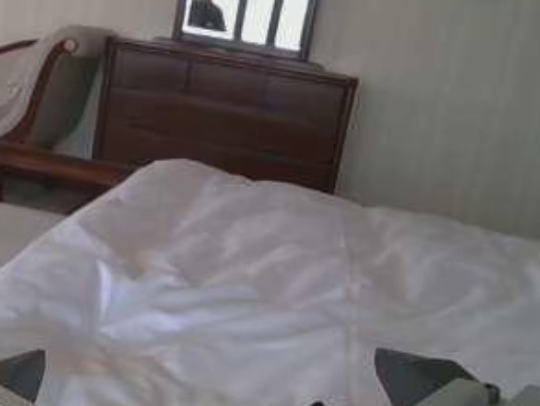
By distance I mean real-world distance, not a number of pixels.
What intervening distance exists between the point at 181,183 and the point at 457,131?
2.407 metres

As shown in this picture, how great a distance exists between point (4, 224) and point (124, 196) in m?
0.449

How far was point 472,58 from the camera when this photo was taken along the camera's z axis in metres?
3.648

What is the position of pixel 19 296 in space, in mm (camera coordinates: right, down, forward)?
(-283, 106, 791)

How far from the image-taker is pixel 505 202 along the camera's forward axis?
3787 millimetres

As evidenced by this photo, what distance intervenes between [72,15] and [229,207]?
253.7 centimetres

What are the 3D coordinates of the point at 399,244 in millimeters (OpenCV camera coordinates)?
(248, 82, 1475)

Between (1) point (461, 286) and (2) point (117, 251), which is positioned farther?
(1) point (461, 286)

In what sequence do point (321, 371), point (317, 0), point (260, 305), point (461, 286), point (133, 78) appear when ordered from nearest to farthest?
point (321, 371), point (260, 305), point (461, 286), point (133, 78), point (317, 0)

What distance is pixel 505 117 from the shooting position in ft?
12.150

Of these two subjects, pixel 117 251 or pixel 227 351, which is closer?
pixel 227 351

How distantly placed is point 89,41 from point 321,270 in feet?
7.333

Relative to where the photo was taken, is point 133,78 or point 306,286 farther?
point 133,78

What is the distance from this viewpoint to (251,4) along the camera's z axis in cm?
359.7

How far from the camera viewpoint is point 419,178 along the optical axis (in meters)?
3.774

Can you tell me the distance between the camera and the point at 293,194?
1.716 metres

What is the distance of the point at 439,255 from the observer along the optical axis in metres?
1.431

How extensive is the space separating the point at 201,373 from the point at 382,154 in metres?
3.044

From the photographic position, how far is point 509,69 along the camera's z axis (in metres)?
3.655

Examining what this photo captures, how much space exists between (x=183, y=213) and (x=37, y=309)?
2.085 ft

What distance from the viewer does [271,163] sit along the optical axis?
10.832 feet

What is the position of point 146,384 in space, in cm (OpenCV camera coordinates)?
(-12.9, 19.0, 74.7)

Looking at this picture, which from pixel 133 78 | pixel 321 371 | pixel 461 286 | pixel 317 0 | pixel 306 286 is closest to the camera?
pixel 321 371
